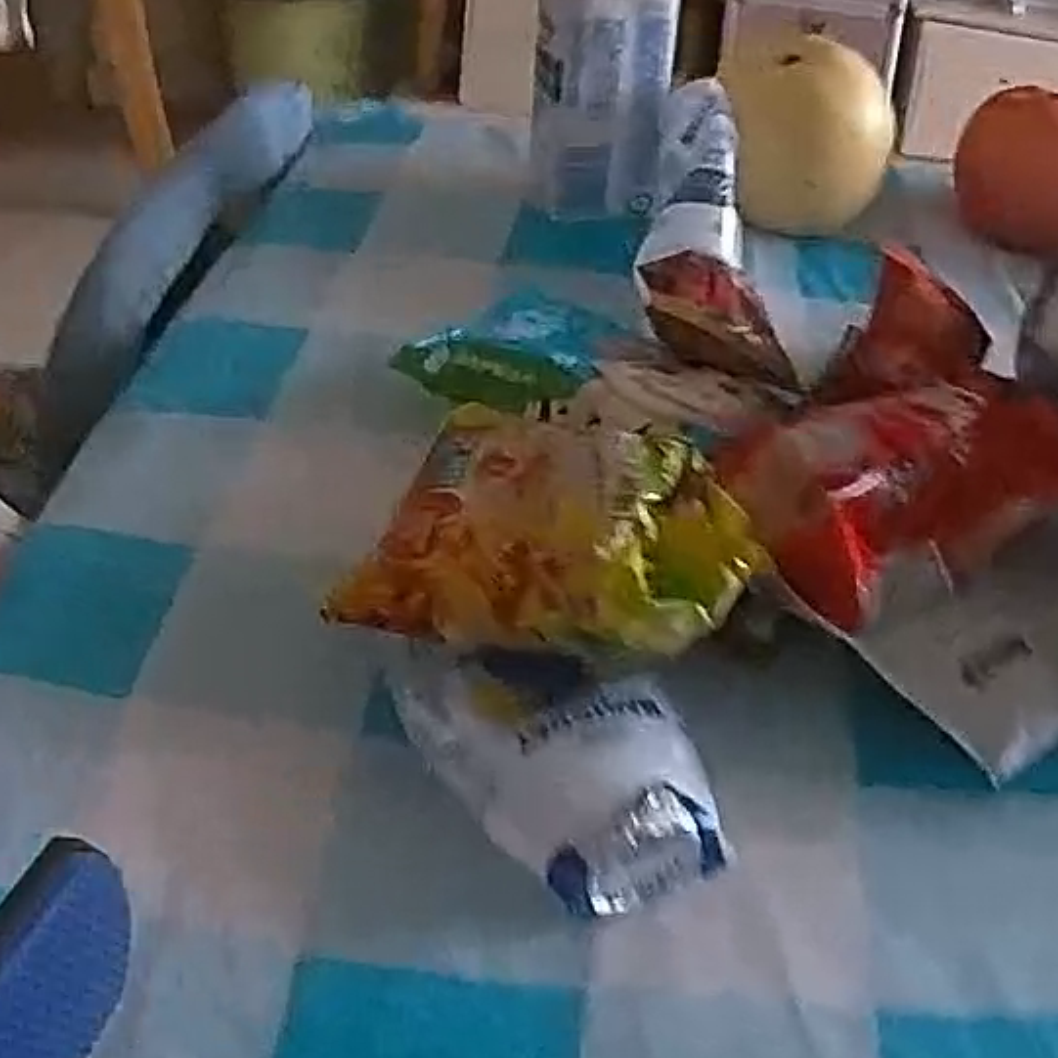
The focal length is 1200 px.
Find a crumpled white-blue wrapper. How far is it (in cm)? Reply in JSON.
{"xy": [568, 777], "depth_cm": 22.5}
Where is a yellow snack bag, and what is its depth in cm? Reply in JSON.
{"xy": [548, 552], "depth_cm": 24.8}
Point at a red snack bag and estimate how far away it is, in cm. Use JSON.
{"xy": [920, 464], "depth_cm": 27.5}
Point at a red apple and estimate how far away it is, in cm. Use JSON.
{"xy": [1037, 165], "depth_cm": 45.6}
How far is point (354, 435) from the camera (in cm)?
34.5
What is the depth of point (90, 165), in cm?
154.4
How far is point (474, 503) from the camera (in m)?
0.26
